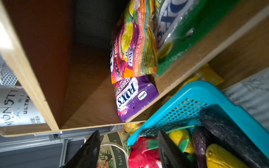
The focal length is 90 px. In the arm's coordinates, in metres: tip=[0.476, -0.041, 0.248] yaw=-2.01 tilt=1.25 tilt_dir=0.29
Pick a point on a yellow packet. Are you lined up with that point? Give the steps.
Yellow packet: at (206, 73)
Where the gripper would land, going straight down: (217, 125)
Gap right in the image ≈ 0.004 m
Gap up in the image ≈ 0.097 m
Image right, in the arm's axes = (cos(yaw), sin(yaw)) = (cos(-2.01), sin(-2.01)) = (-0.425, -0.905)
Image up, in the arm's axes = (-sin(yaw), cos(yaw)) = (0.905, -0.425)
Move = gap right × image right + gap up × image up = 0.004 × (-0.425, -0.905) + 0.097 × (0.905, -0.425) = (0.086, -0.045) m
Goal = tip + move = (0.476, -0.041) + (0.086, -0.045) = (0.562, -0.086) m
Distance to move = √(0.086² + (-0.045)²) = 0.097 m
Lined up (within 0.02 m)? 0.097 ≥ 0.02, so no
